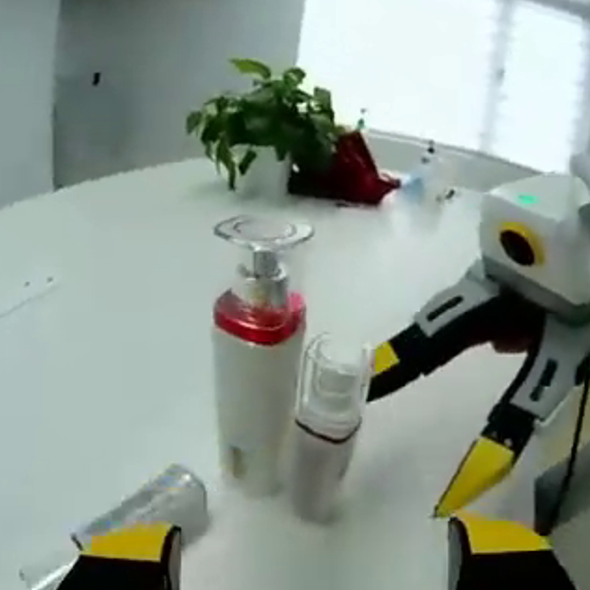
**Question:** If this photo were converted to a disparity image with closer points shown lighter, which would be lighter, the potted plant or the small white bottle at <335, 374>?
**Answer:** the small white bottle

**Question:** After a quarter turn clockwise of the image, which of the small white bottle at <335, 374> or the potted plant lies closer to the left edge?
**Answer:** the small white bottle

